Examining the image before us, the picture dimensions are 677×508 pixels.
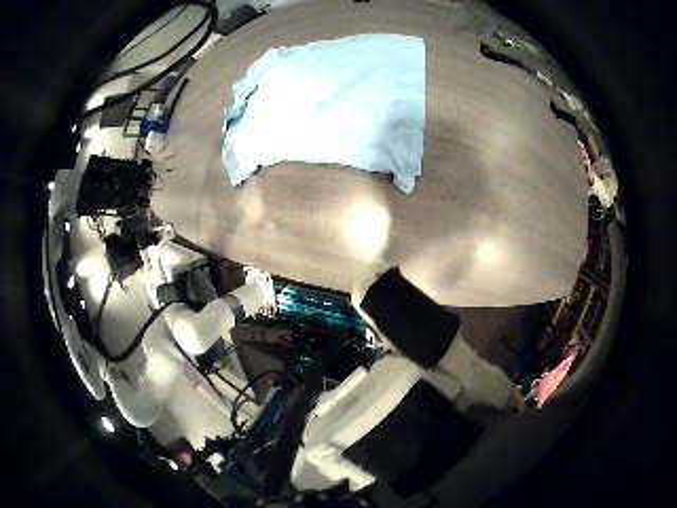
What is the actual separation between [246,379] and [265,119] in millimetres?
4188

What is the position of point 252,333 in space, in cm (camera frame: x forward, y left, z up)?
(183.2, 105.4, -110.4)

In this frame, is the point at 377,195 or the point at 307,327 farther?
the point at 307,327

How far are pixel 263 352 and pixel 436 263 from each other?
0.498 metres

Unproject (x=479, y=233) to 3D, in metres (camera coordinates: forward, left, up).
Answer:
(0.224, -0.267, 0.029)

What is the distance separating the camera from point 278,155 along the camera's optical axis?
310 millimetres

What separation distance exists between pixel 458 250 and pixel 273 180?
1.330 feet

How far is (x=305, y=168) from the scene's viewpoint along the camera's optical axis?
304 millimetres

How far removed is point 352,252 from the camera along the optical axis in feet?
1.028

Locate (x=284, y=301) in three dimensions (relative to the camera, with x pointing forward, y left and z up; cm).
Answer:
(51.6, 16.3, -17.5)

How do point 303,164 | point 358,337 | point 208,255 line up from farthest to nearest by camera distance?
point 208,255 > point 358,337 > point 303,164

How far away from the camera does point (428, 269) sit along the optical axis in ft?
0.890

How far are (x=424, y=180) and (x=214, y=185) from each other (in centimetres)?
55.3

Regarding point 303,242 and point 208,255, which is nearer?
point 303,242

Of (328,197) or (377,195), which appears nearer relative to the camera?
(377,195)

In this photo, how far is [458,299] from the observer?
0.261 meters

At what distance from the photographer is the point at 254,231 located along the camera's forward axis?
38.4 centimetres

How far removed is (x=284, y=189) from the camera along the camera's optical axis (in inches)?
13.00

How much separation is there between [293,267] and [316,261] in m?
0.065

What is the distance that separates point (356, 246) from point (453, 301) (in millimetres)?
231

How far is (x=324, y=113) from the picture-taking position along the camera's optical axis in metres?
0.259

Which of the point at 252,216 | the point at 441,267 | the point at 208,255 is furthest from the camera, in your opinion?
the point at 208,255

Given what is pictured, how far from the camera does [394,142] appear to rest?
239mm
